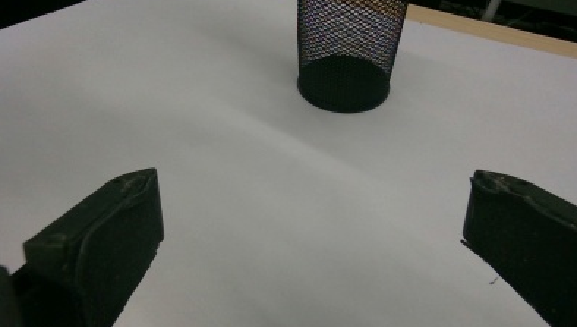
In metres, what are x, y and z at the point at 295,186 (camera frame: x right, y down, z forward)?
(0.004, 0.016, 0.216)

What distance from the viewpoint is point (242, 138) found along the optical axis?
0.811 ft

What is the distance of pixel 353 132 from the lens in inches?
9.84

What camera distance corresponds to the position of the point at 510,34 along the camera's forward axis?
365 mm

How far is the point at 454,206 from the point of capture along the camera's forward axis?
20.4 cm

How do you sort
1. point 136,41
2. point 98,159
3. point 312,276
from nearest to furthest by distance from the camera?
point 312,276
point 98,159
point 136,41

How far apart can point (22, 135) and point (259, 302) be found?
0.24 m

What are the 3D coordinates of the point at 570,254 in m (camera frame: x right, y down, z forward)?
(0.056, 0.018, 0.064)

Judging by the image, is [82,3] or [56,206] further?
[82,3]

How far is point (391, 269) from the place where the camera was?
178 millimetres

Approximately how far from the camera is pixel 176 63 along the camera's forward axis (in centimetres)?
32.0

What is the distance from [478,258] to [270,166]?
0.456ft

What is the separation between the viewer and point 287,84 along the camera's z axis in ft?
0.97

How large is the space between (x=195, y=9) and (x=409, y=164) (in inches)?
13.32

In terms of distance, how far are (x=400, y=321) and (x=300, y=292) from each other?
0.05 metres

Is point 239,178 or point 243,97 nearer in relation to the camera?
point 239,178

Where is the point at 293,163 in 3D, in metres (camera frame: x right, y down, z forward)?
(0.004, 0.000, 0.230)

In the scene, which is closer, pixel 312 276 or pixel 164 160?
pixel 312 276

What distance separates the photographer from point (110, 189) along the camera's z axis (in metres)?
0.07

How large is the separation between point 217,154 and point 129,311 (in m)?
0.12

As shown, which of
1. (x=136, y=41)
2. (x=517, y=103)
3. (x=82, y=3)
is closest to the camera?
(x=517, y=103)

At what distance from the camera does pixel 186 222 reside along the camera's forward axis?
7.80 inches

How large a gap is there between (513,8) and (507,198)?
5.956 feet
